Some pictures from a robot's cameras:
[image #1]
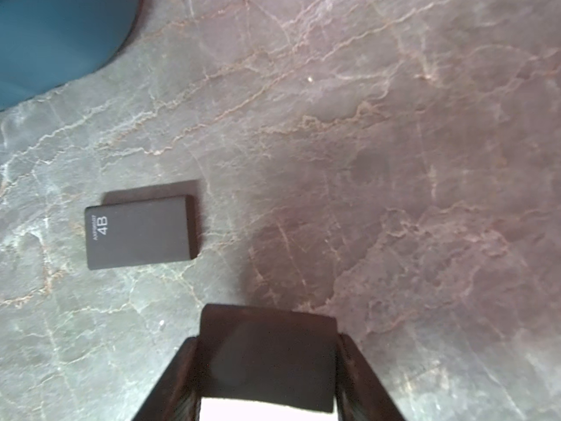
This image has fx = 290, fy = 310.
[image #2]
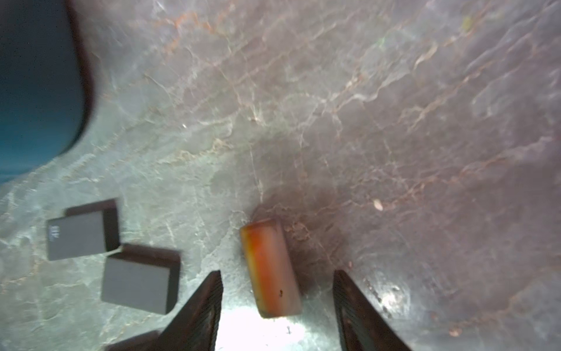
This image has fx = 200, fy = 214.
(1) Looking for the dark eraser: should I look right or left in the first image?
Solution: left
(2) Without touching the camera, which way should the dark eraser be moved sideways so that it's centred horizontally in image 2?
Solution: right
